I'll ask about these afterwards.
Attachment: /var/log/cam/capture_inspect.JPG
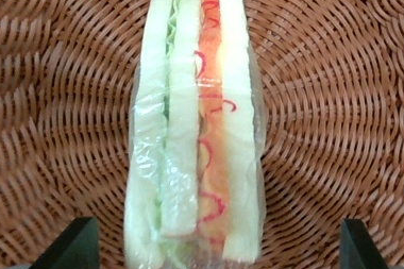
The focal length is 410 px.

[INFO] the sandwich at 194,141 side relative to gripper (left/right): left
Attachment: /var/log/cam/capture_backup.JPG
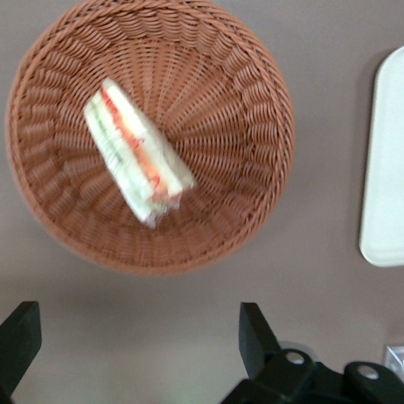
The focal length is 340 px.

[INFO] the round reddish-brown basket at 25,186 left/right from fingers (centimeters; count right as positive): -13.8
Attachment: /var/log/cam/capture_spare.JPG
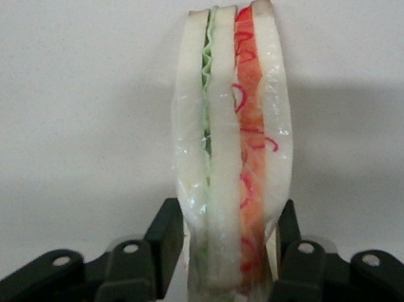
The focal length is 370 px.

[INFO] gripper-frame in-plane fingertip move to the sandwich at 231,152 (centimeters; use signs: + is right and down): +0.2, -3.5
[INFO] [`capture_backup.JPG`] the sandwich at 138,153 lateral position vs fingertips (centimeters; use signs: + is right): -1.4
